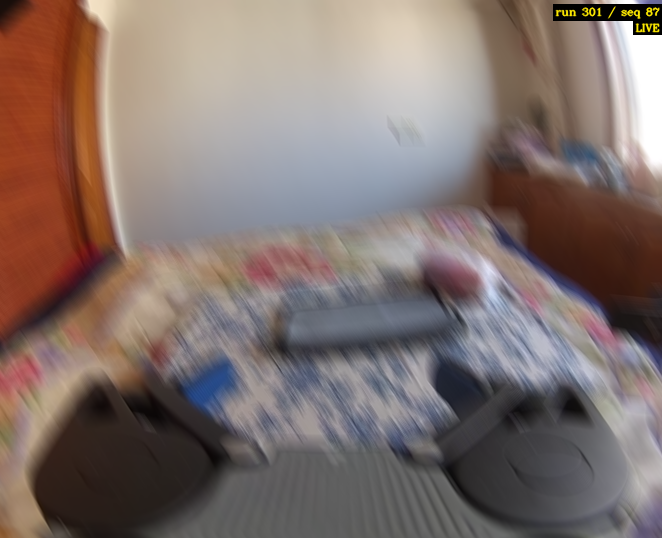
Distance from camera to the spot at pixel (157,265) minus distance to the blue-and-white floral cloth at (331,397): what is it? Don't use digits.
fifty-two centimetres
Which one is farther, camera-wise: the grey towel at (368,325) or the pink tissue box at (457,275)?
the pink tissue box
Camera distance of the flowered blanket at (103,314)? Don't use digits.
fifty-nine centimetres
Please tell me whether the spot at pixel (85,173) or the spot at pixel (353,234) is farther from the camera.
the spot at pixel (85,173)
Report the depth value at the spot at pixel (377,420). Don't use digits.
thirty-three centimetres
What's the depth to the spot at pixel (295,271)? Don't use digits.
eighty-five centimetres
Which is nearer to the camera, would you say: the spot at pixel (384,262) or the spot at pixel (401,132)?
the spot at pixel (384,262)
